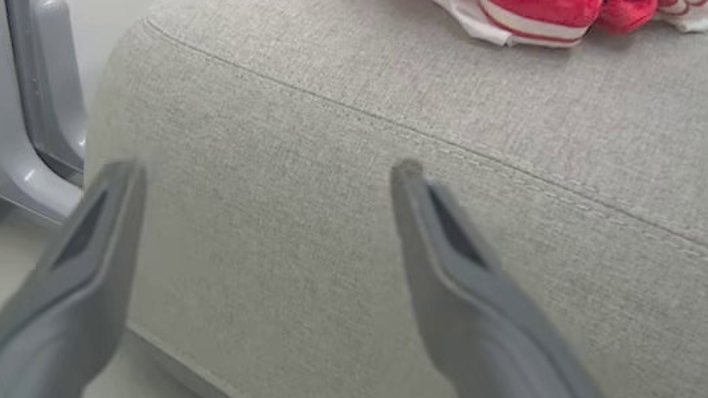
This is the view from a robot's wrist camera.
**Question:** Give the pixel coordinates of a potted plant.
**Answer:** The camera can't see the potted plant from here.

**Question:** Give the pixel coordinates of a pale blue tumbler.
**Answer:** I don't see the pale blue tumbler anywhere in the frame.

**Question:** Work out which of pixel (179, 257) and pixel (645, 212) is closer to the camera.
**Answer:** pixel (645, 212)

**Question:** Point to the seat, then give the depth in centimeters.
**Answer:** (634, 233), 27.0cm

